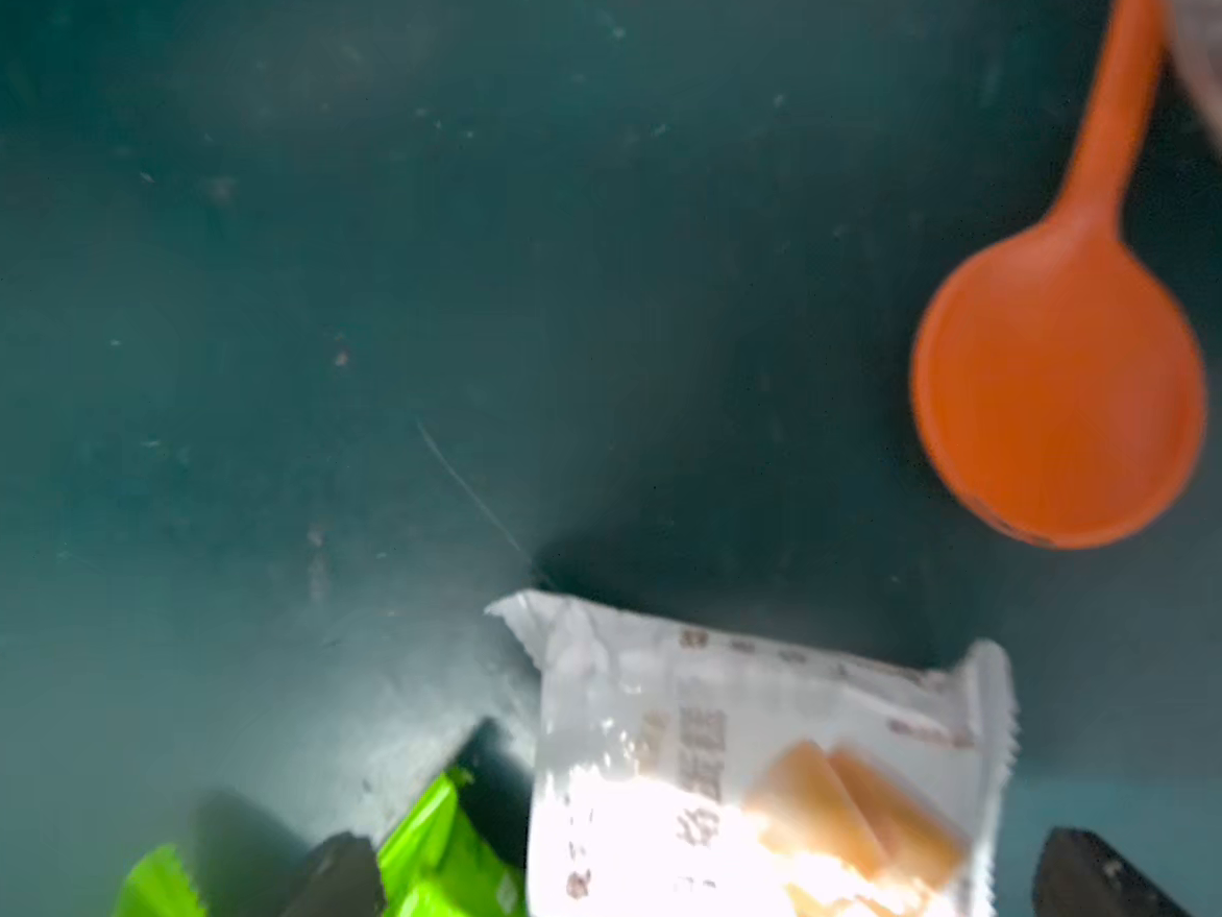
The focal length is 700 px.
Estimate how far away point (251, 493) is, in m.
0.129
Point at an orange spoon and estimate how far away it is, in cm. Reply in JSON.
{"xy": [1059, 402], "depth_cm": 10.9}
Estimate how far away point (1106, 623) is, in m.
0.124
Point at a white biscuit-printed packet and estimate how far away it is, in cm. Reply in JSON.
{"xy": [767, 789], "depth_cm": 11.0}
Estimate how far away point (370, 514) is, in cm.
12.8
